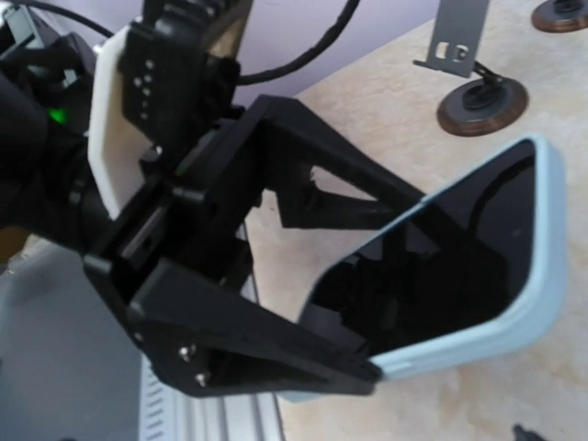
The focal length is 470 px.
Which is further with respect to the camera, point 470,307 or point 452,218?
point 452,218

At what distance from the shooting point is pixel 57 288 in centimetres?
63.3

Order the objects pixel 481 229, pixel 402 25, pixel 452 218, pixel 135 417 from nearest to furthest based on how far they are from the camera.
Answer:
1. pixel 481 229
2. pixel 452 218
3. pixel 135 417
4. pixel 402 25

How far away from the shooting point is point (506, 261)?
11.6 cm

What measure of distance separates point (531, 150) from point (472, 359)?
6.6 cm

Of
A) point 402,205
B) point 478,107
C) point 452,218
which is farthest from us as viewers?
point 478,107

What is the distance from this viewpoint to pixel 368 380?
143 millimetres

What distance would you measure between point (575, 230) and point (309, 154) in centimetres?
22.2

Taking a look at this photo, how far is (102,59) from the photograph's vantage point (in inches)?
4.76

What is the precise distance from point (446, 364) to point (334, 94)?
21.22 inches

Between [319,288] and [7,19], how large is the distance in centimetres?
23.9

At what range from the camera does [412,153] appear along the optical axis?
1.474 feet

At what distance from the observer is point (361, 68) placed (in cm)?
63.7

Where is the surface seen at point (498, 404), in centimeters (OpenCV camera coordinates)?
(12.2, 10.7, 24.9)

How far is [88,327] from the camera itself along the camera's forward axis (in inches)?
20.48

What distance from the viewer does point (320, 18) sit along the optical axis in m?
0.657

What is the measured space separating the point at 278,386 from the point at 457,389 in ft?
0.511

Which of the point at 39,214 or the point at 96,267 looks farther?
the point at 39,214

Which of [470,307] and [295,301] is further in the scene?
[295,301]

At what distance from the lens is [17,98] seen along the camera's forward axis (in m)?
0.171

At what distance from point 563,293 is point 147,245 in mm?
134

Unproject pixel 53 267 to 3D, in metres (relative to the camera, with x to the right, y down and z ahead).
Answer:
(-0.372, 0.074, 0.690)

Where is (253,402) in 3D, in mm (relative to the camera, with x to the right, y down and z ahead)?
(-27, 136, 337)
